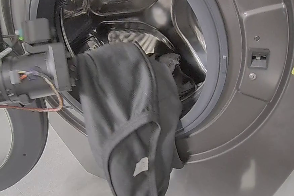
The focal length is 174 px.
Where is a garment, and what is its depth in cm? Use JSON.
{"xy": [129, 113], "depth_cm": 22.3}
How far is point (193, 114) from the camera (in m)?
0.243
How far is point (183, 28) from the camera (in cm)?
40.5
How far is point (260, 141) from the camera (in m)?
0.208
